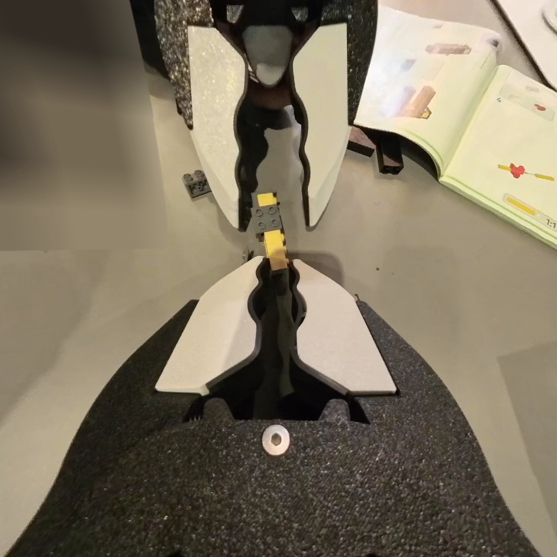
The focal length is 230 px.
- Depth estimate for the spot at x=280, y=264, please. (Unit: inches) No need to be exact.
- 5in.
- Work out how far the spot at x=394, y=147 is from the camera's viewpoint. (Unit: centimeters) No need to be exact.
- 19cm.
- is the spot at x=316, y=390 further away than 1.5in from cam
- Yes.
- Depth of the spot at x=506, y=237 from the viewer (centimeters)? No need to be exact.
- 18cm.
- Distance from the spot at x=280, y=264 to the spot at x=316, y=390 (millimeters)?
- 79mm.
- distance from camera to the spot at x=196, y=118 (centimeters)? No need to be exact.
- 12cm.
